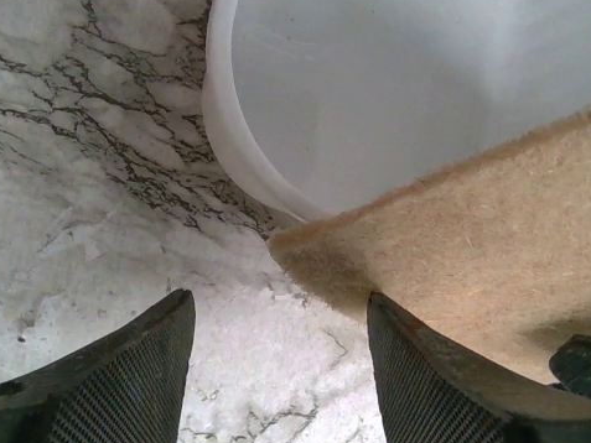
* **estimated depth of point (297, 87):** 0.201 meters
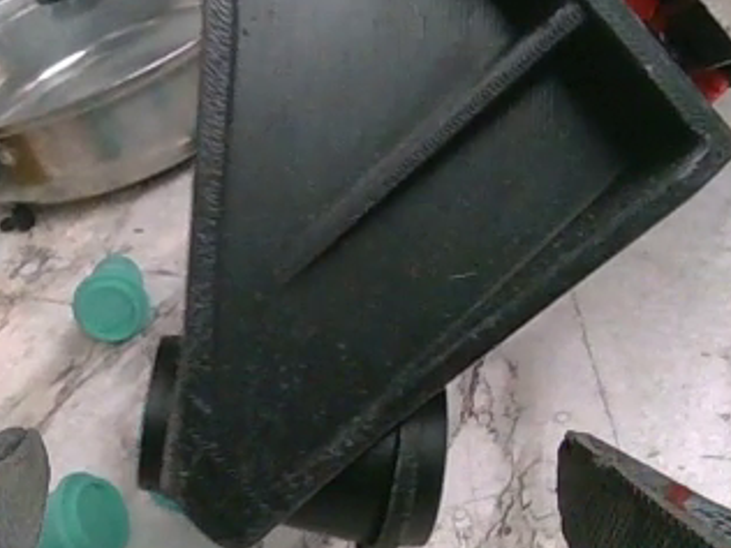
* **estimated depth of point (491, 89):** 0.108 meters
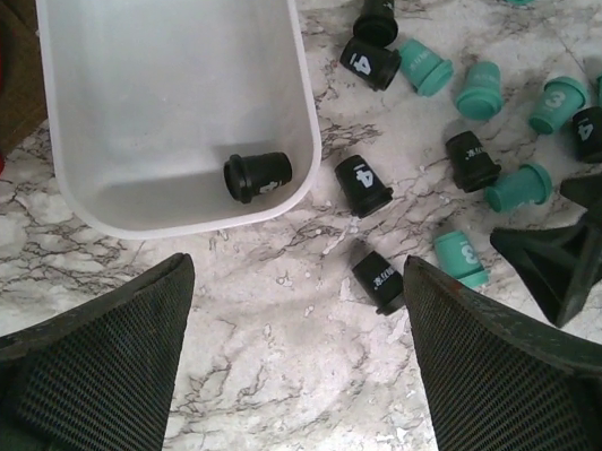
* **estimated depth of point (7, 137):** 0.314 meters
